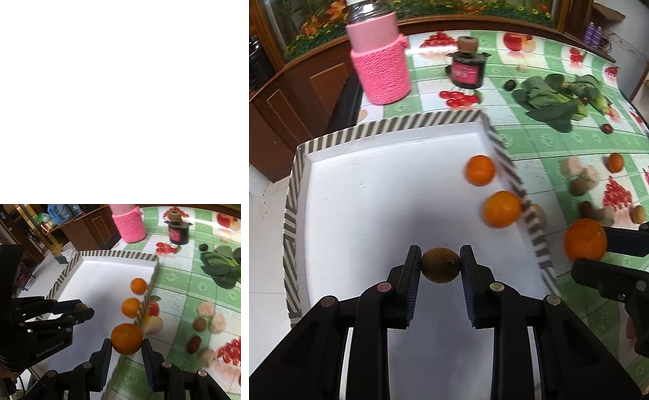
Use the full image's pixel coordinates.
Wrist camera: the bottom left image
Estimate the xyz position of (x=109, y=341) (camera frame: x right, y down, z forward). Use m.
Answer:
(-0.011, 0.037, 0.111)

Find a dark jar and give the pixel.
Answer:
(178, 228)

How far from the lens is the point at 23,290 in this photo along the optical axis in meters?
2.479

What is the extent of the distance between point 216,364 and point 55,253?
7.751ft

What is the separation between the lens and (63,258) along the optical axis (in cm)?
184.9

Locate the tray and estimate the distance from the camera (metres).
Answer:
(102,273), 0.285 metres

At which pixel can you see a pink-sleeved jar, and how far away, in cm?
[128, 222], 27.1 cm

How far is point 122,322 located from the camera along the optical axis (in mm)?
210

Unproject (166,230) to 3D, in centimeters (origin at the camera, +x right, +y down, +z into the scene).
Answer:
(14.6, -23.2, 32.4)

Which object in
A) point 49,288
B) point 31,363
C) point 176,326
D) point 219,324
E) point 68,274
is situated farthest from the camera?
point 49,288

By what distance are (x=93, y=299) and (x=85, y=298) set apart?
0.024m

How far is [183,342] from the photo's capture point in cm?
16.2

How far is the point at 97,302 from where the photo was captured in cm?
24.9

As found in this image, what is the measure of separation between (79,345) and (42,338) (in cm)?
12.7

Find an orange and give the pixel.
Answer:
(127, 339)

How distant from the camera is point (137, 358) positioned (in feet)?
0.574

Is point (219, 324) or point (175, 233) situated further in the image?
point (175, 233)

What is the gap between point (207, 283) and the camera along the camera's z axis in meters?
0.193

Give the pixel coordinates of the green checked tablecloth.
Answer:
(182, 285)

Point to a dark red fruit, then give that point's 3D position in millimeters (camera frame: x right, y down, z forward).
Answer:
[194, 344], at (105, 59, 143)

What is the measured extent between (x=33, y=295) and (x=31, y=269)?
65.04 inches

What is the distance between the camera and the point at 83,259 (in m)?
0.332

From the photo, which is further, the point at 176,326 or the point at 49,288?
the point at 49,288
